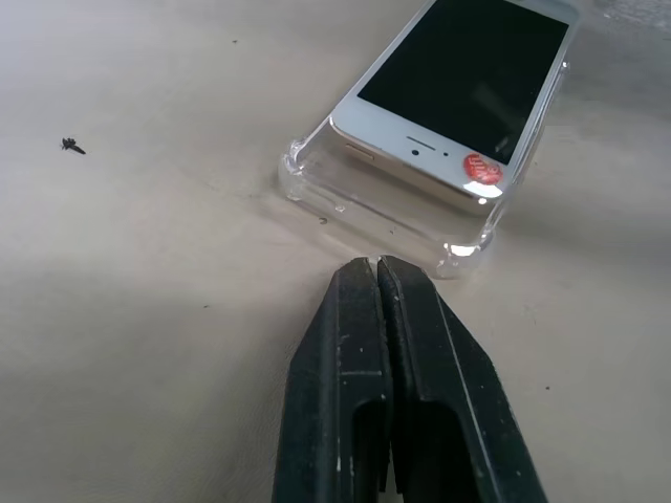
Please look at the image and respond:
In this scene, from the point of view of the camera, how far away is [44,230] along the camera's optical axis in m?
0.099

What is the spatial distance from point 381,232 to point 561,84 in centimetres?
10.6

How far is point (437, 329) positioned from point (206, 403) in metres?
0.048

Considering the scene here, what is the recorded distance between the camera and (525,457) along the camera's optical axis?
52mm

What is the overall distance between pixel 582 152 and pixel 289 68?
0.102 meters

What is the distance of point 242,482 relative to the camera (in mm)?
74

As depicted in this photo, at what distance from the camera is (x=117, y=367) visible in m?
0.084

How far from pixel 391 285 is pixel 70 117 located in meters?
0.107

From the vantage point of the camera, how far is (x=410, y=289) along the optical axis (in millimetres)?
82

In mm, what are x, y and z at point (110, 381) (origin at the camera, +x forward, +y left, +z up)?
(82, 45, -26)

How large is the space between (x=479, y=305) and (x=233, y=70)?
0.110 meters

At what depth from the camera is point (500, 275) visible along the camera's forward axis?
0.348ft

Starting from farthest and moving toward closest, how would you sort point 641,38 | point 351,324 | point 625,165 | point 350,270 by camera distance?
point 641,38 > point 625,165 > point 350,270 > point 351,324

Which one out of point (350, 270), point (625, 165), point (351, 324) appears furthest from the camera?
point (625, 165)

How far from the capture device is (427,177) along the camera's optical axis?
0.111 m

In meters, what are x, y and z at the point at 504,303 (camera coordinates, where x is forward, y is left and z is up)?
(0.101, -0.042, -0.013)

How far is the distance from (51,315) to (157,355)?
0.025m

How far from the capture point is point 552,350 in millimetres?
95

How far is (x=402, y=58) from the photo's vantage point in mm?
136

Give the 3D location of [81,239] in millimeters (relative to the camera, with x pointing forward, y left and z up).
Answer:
(99, 62, 3)

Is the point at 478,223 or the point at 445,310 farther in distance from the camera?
the point at 478,223

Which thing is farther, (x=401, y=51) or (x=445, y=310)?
(x=401, y=51)

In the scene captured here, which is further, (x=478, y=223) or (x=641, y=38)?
(x=641, y=38)
